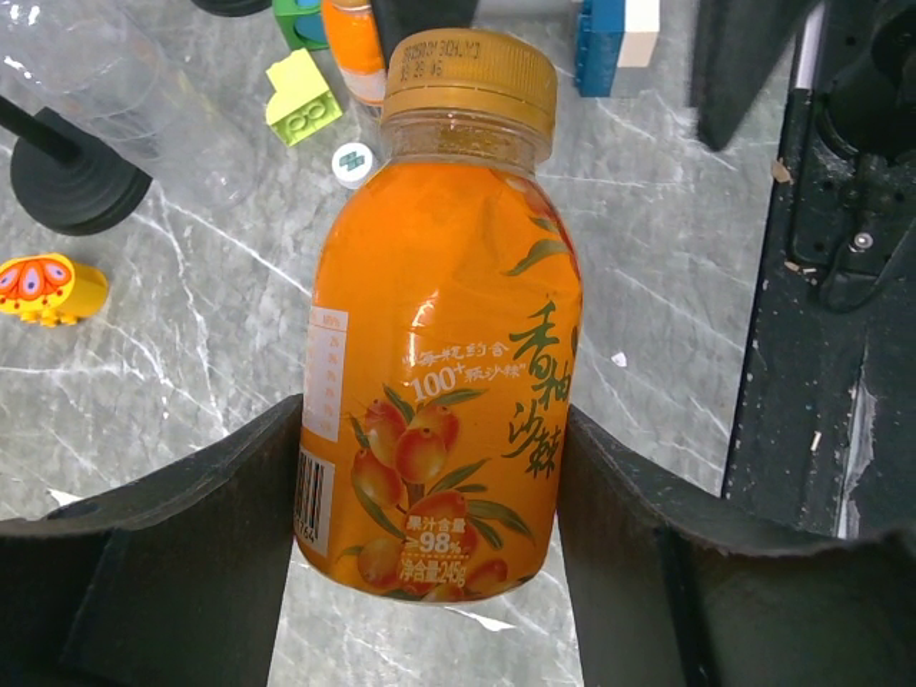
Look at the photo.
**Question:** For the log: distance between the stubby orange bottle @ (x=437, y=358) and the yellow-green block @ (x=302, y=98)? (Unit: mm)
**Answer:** Roughly 332 millimetres in a straight line.

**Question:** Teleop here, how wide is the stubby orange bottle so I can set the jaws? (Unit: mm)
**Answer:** Something like 57 millimetres.

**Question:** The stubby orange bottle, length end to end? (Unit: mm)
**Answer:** My estimate is 114 millimetres.

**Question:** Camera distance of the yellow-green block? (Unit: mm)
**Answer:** Looks like 373 millimetres.

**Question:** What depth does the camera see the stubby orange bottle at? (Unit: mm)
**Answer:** I'd estimate 105 millimetres.

